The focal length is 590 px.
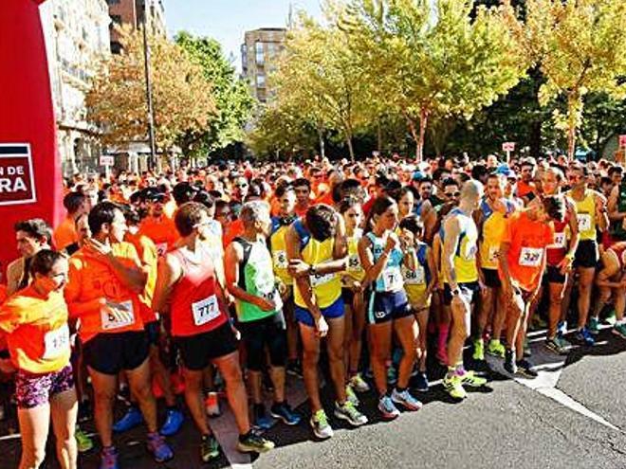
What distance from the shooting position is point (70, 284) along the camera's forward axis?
4.17 m

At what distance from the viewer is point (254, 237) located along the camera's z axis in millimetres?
4599

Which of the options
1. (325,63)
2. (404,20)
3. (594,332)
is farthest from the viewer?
(325,63)

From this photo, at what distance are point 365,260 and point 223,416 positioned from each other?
193 cm

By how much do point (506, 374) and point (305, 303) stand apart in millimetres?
2414

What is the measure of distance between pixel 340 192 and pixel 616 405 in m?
3.34

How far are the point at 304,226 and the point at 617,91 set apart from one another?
17669 millimetres

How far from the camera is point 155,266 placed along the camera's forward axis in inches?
191

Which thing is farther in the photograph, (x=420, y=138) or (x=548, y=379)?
(x=420, y=138)

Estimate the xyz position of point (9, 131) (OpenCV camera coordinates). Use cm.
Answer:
(-300, -102, 605)

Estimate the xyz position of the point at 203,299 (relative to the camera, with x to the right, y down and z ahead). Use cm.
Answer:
(-78, 47, 429)

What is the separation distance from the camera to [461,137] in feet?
110

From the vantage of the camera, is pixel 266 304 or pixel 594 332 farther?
pixel 594 332

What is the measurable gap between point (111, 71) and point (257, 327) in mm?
26300

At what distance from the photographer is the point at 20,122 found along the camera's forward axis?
611 centimetres

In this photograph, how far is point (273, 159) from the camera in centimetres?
5816

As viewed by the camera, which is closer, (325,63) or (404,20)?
(404,20)

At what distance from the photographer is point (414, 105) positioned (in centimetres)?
2051

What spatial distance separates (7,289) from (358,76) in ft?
67.0

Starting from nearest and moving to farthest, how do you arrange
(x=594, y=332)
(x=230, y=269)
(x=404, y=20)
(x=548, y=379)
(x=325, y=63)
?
(x=230, y=269) < (x=548, y=379) < (x=594, y=332) < (x=404, y=20) < (x=325, y=63)

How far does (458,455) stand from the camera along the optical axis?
14.2 feet

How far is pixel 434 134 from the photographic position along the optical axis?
33.9 metres

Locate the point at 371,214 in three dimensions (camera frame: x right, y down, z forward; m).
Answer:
(0.50, -0.17, 5.03)
